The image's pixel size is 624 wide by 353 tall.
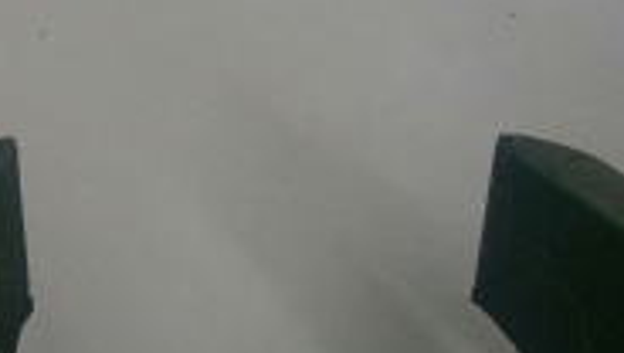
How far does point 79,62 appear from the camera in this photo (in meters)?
0.18

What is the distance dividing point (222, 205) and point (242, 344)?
31 mm

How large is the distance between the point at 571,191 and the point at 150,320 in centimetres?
9.2

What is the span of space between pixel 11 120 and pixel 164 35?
4.3cm

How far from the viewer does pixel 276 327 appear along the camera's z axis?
0.480 feet

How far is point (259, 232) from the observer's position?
0.15 metres

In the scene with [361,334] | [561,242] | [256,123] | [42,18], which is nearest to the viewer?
[561,242]

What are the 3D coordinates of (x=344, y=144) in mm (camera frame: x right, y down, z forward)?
(6, -7, 160)

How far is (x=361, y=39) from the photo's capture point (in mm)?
170

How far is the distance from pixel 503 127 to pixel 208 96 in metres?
0.06

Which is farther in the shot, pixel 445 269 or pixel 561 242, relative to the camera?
pixel 445 269

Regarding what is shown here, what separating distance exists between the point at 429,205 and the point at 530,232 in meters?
0.06

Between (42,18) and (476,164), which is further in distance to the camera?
(42,18)

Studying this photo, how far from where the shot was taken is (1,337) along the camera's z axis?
9.0 cm

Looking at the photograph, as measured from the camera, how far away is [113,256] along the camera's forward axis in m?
0.16

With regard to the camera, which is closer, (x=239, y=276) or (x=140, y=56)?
(x=239, y=276)

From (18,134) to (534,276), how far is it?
0.416 ft

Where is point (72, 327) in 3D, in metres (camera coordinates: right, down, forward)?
(-0.051, 0.032, 0.152)

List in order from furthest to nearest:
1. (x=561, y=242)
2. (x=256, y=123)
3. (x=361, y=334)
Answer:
(x=256, y=123), (x=361, y=334), (x=561, y=242)

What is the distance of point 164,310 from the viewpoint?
0.15m

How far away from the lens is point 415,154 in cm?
15.7

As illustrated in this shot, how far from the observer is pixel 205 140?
6.49 inches

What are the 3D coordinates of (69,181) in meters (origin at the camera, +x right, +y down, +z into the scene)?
(-0.056, 0.001, 0.166)
